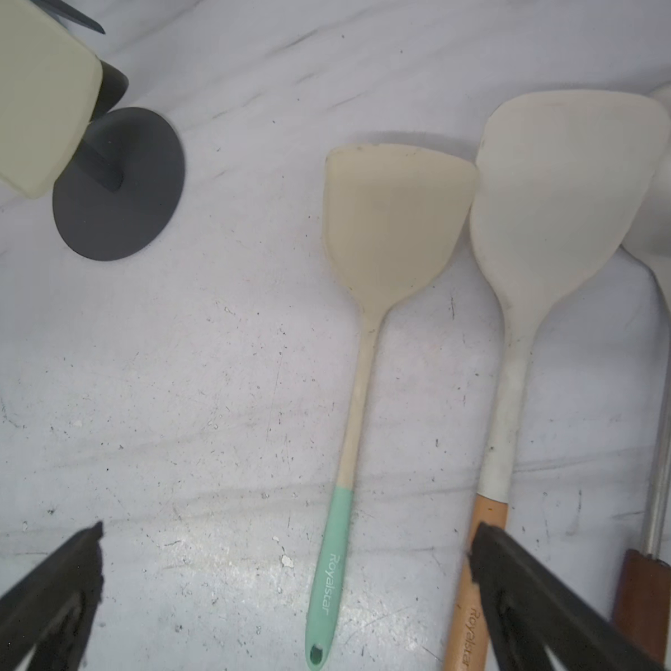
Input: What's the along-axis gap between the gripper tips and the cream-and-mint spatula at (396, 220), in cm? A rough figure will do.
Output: 19 centimeters
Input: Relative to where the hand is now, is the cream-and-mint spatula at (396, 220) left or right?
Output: right
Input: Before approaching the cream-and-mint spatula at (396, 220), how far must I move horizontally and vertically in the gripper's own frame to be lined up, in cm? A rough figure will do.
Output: right: 7 centimeters; up: 4 centimeters
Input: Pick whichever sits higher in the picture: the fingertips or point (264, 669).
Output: the fingertips
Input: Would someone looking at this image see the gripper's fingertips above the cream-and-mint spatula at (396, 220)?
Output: no
